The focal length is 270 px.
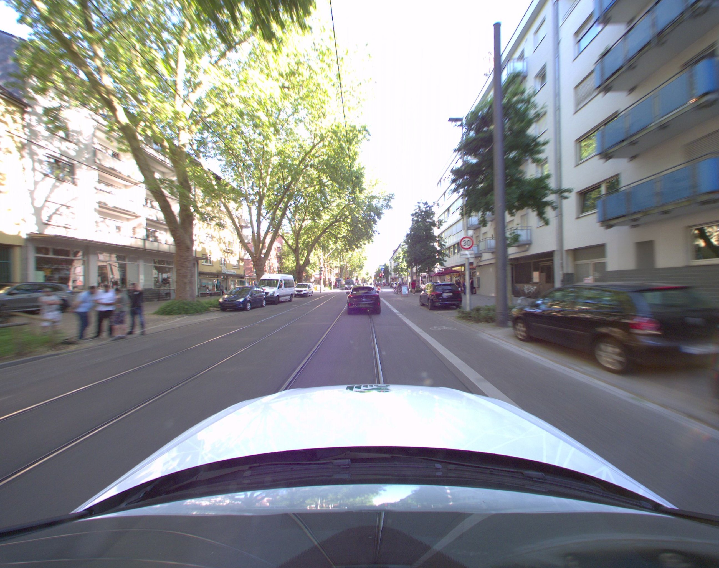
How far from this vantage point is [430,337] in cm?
762

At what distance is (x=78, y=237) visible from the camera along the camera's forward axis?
19.5 m

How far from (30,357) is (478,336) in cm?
1118

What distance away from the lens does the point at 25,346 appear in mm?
6485

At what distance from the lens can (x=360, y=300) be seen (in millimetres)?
13095

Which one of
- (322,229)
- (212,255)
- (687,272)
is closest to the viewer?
(687,272)

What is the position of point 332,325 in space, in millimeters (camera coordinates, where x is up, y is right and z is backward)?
(-1580, -1201, -9950)

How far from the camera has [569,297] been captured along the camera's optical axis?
5.47 metres

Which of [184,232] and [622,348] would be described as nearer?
[622,348]

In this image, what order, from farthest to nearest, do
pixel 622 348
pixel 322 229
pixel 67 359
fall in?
pixel 322 229
pixel 67 359
pixel 622 348

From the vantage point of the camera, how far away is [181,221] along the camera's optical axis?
593 inches

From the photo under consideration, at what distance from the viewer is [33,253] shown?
55.5 feet

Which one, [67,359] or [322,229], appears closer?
[67,359]

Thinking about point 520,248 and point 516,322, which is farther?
point 520,248

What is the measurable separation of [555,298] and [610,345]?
4.96 feet

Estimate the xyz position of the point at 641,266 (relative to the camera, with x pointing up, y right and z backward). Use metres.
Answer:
(0.62, 11.25, -10.91)

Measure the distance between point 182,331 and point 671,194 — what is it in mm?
16884

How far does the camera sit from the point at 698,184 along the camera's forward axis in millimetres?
7706

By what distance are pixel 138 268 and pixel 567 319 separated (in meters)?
31.1

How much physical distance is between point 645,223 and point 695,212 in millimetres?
1647

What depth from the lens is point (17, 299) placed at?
13622 mm

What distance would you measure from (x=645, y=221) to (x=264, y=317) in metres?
16.4

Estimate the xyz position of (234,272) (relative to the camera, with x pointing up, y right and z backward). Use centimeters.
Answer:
(153, -1952, -4044)
